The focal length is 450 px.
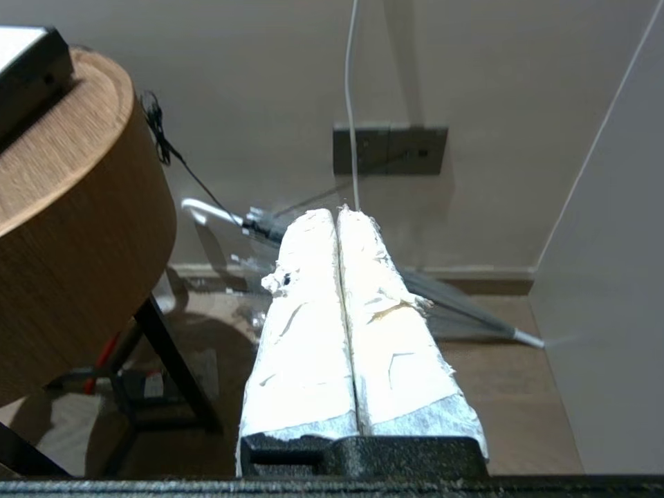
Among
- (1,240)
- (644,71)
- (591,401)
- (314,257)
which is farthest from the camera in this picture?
(591,401)

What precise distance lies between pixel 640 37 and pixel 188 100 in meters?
0.607

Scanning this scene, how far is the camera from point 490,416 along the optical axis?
2.631ft

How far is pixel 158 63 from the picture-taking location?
0.611 metres

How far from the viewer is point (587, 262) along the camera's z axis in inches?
28.58

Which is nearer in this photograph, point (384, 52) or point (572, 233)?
point (384, 52)

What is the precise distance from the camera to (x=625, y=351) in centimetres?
63.0

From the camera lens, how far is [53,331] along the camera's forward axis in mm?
345

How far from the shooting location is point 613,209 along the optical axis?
656 mm

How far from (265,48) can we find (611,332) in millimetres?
628

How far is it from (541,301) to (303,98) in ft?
1.989

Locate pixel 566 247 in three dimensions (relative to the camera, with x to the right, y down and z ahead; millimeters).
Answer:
(401, -2, 798)

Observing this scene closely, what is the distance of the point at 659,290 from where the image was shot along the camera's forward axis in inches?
22.12

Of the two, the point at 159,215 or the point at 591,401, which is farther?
the point at 591,401

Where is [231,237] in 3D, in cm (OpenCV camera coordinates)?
(-20.1, -2.2, 87.2)

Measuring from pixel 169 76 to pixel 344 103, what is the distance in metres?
0.257

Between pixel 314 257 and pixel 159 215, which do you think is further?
pixel 159 215

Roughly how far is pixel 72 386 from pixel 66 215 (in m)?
0.660

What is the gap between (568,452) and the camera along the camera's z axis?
2.490 feet

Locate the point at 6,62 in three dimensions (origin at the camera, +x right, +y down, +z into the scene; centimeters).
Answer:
(-28.8, -16.6, 37.0)

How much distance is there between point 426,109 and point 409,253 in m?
0.322

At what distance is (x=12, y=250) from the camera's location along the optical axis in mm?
289

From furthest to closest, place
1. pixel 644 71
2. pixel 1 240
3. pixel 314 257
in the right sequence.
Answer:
pixel 644 71 > pixel 1 240 > pixel 314 257
